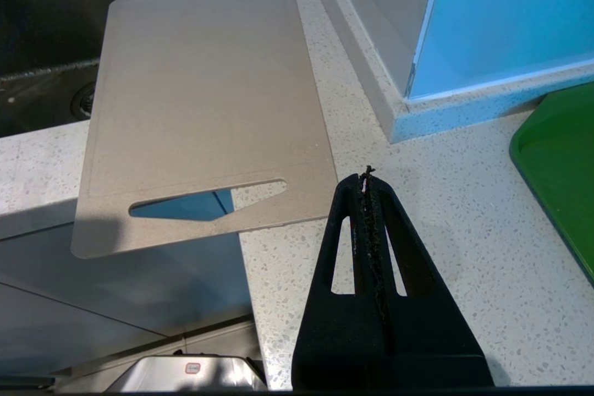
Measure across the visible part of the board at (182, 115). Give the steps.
True size ≈ 26.0 cm
Opposite edges: (88, 132), (317, 92)
Size in pixels = √((317 − 88)² + (132 − 92)²) = 232 px
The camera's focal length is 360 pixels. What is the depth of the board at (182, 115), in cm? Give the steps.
Distance = focal length × true size ÷ size in pixels = 360 × 26.0 ÷ 232 = 40.3 cm
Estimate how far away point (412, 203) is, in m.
0.359
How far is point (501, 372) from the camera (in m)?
0.285
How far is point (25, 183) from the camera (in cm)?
36.6
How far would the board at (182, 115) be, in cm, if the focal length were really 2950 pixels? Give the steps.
Distance = focal length × true size ÷ size in pixels = 2950 × 26.0 ÷ 232 = 330.6 cm
